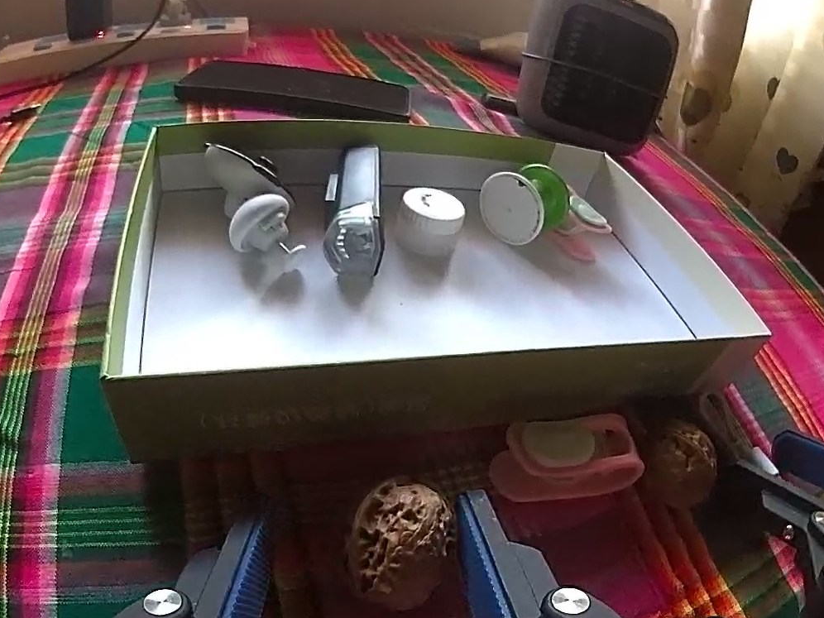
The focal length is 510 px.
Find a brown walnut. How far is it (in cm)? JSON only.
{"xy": [401, 544], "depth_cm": 10.3}
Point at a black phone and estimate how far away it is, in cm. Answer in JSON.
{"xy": [294, 93], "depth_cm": 29.2}
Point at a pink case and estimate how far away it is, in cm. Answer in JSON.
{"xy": [567, 462], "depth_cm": 12.7}
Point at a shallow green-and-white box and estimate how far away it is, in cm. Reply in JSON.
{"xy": [414, 404], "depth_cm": 13.2}
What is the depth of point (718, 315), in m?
0.191
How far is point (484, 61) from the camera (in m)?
0.494
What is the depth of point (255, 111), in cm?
28.8
